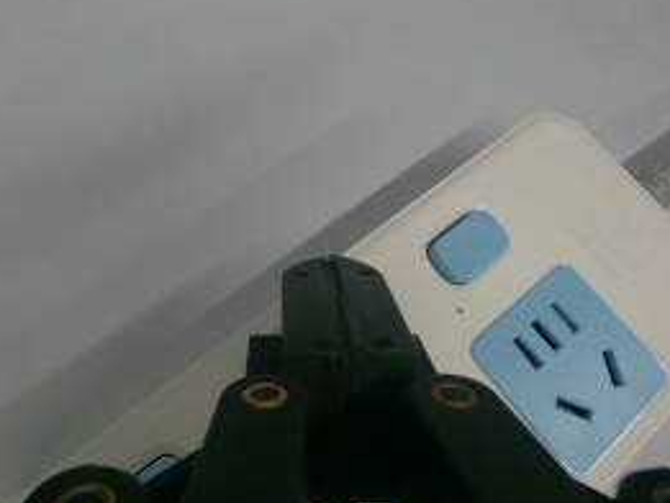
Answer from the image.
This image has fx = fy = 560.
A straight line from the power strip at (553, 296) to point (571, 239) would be 1.6 cm long.
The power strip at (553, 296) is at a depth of 12.8 cm.
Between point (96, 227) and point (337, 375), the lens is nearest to point (337, 375).
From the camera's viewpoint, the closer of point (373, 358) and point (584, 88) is point (373, 358).
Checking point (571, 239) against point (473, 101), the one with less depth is point (571, 239).
